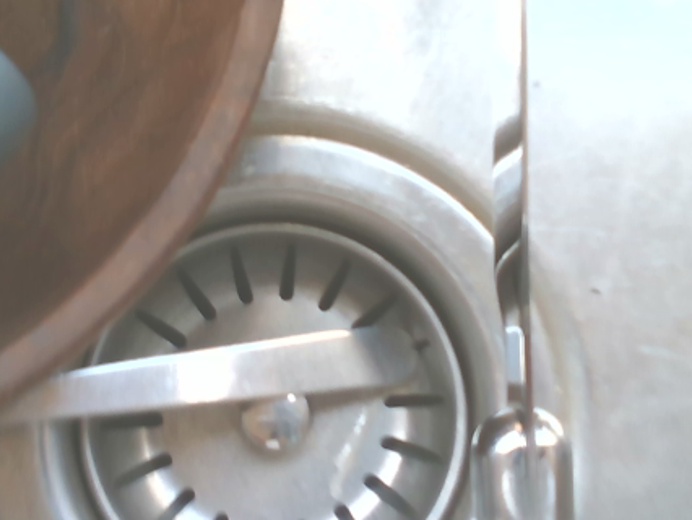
the point at (15, 429) distance to camera = 18.3 cm.
drain strainer position in the image = (276, 420)
the point at (52, 333) distance from viewpoint = 14.1 cm.
wooden bowl position in the image = (17, 207)
